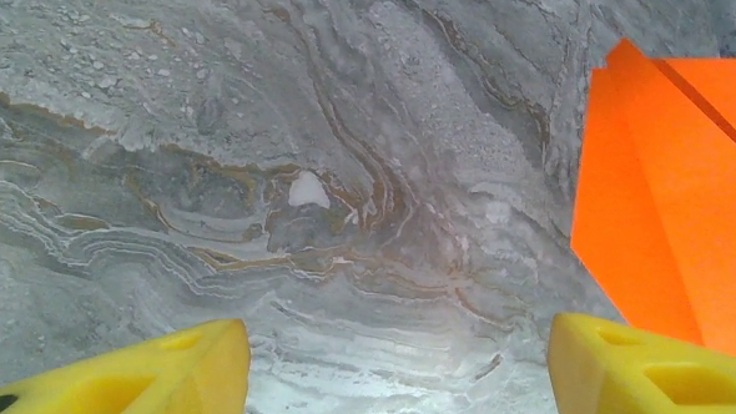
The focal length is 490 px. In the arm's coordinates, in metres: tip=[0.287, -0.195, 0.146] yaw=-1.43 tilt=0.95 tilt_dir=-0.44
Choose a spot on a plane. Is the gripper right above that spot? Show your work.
Plane: at (682, 222)
Going straight down, the gripper lands at: (195, 326)
Gap right in the image ≈ 0.187 m
Gap up in the image ≈ 0.045 m
Image right, in the arm's axes = (cos(yaw), sin(yaw)) = (cos(-1.43), sin(-1.43)) = (0.140, -0.990)
Image up, in the arm's axes = (-sin(yaw), cos(yaw)) = (0.990, 0.140)
Move = gap right × image right + gap up × image up = 0.187 × (0.140, -0.990) + 0.045 × (0.990, 0.140) = (0.071, -0.179) m
Goal = tip + move = (0.287, -0.195) + (0.071, -0.179) = (0.358, -0.374) m
Distance to move = √(0.071² + (-0.179)²) = 0.193 m
Lined up (within 0.02 m)? 0.193 ≥ 0.02, so no
